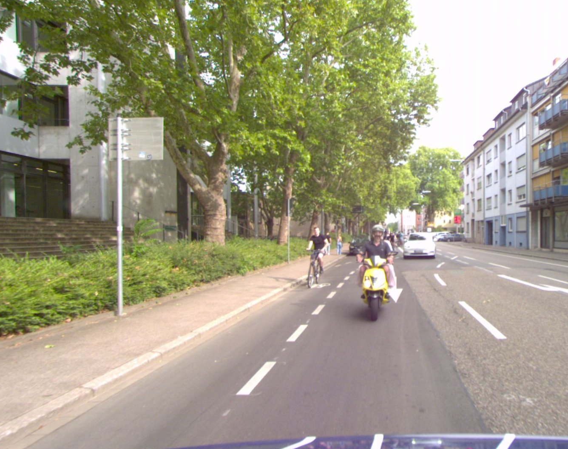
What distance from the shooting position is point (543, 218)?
2651 centimetres

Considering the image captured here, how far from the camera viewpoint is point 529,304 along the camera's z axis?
7.44m

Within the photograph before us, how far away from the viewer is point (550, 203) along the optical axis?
80.6 ft

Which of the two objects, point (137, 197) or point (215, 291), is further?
point (137, 197)

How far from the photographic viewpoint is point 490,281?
11213 mm

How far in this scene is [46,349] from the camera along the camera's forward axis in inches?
250

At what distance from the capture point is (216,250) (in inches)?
490

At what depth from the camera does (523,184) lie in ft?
101

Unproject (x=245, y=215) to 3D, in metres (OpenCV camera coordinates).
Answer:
(-4.67, -1.15, 60.19)

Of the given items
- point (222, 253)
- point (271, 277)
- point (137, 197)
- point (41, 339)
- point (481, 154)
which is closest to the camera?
point (41, 339)

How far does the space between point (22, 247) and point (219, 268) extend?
277 inches

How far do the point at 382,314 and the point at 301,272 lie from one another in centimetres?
936

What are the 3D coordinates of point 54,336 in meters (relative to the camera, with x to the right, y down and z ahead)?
(-3.23, 1.69, 6.72)

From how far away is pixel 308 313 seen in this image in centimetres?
844

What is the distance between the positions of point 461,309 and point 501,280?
17.2 ft

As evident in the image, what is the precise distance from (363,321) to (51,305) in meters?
4.95

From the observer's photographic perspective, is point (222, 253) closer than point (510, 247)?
Yes

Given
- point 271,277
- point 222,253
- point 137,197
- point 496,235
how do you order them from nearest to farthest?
point 222,253, point 271,277, point 137,197, point 496,235

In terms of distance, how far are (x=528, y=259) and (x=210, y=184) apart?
721 inches

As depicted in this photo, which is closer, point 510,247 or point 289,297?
point 289,297

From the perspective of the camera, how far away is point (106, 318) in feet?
25.8

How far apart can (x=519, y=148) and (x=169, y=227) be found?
2950cm

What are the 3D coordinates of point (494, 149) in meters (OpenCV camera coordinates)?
(23.84, -8.58, 39.74)
